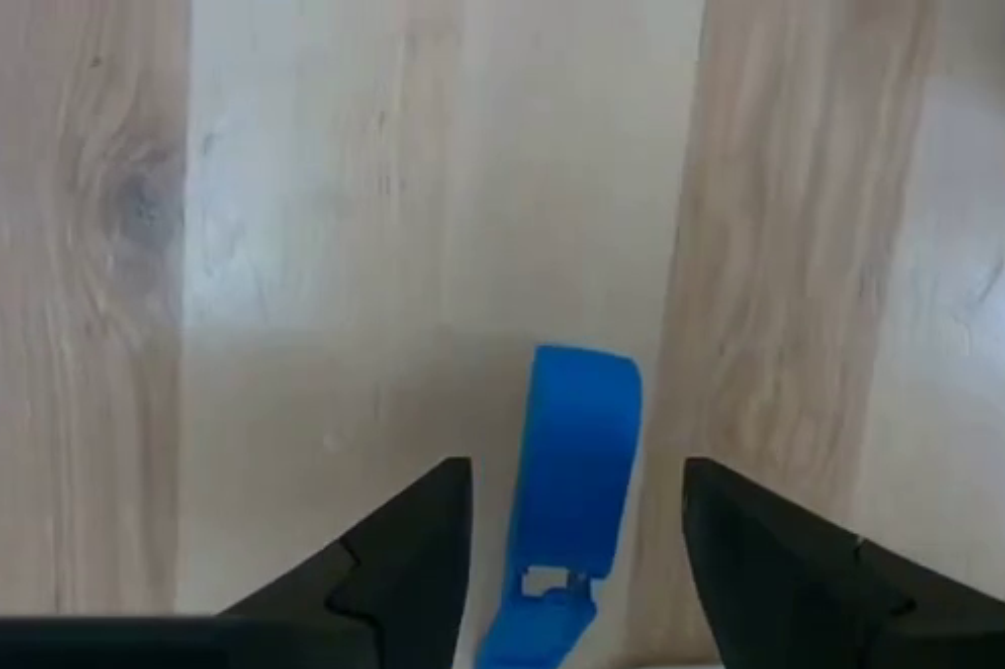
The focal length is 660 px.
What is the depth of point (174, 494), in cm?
11.9
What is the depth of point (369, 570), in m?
0.066
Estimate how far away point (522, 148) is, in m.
0.117
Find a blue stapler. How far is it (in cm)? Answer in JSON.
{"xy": [563, 508], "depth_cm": 11.1}
